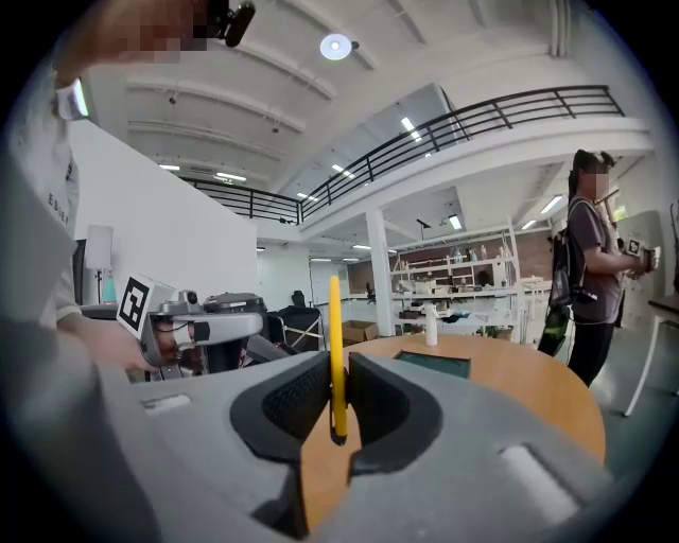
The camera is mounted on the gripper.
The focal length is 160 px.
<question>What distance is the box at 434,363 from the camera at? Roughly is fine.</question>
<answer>The depth of the box at 434,363 is 39 centimetres.</answer>
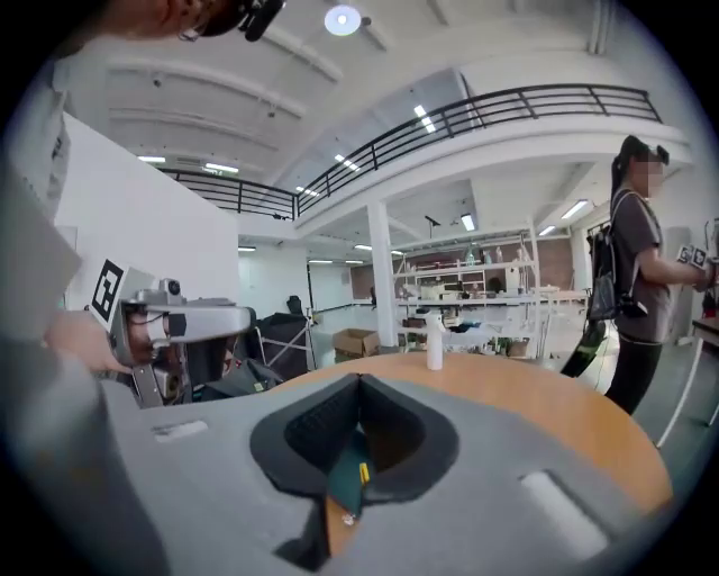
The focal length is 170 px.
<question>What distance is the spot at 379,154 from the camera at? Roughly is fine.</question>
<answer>The depth of the spot at 379,154 is 232 centimetres.</answer>
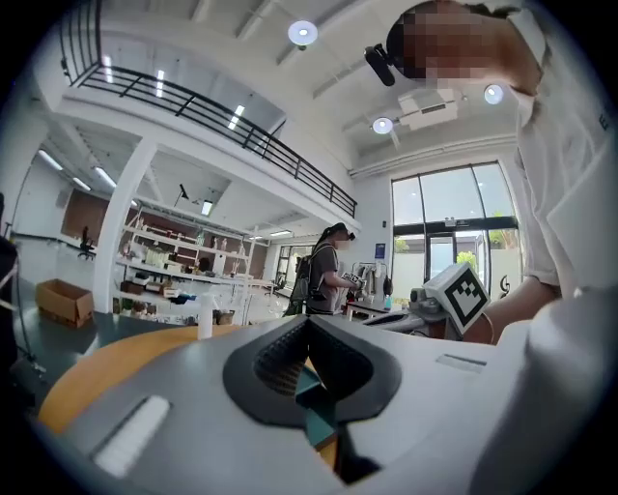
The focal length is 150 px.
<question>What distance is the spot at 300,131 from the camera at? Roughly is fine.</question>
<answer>The depth of the spot at 300,131 is 309 centimetres.</answer>
